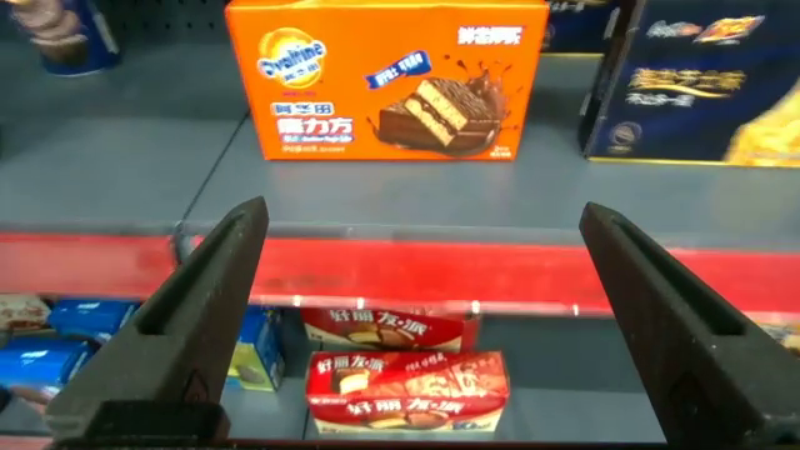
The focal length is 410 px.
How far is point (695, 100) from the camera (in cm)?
24.7
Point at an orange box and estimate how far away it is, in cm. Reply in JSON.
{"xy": [386, 76], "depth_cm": 24.3}
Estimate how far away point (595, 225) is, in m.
0.11
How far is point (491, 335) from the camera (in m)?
0.62
